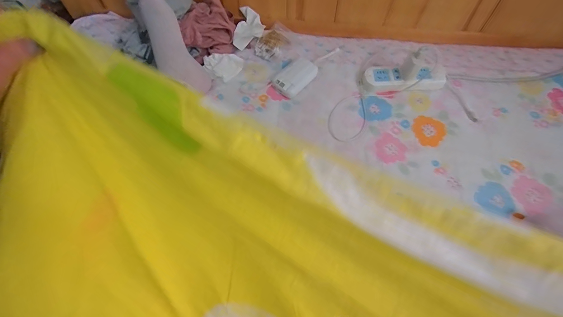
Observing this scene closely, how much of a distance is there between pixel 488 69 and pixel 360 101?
31.0cm

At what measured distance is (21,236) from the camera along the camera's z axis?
0.27m

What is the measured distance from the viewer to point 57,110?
278 mm

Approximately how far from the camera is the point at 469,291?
21.6 centimetres

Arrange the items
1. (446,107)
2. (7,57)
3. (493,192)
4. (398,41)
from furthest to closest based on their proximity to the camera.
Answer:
(398,41)
(446,107)
(493,192)
(7,57)

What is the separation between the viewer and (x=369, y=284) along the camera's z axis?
25.0 centimetres

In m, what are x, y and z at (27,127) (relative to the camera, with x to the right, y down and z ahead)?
(-0.251, -0.030, 0.274)

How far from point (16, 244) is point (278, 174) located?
0.26m

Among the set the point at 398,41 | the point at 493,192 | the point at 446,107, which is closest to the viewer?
the point at 493,192

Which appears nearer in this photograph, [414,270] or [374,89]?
[414,270]

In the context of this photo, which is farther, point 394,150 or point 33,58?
point 394,150

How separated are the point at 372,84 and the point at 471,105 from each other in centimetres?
21.0

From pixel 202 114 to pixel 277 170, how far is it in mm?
81

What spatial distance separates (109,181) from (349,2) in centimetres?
63.6

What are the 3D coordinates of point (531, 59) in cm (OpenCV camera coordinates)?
(59.7, -23.6, 66.4)

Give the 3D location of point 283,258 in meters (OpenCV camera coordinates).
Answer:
(0.002, 0.099, 0.275)

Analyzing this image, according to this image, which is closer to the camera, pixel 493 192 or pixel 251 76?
pixel 493 192

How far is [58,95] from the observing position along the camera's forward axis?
277 mm

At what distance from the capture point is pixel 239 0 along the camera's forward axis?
2.216 feet

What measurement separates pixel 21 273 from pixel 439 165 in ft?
2.04

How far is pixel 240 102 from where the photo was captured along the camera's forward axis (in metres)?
0.61

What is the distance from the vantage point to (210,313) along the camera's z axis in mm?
309

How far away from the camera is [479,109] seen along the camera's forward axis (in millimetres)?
586
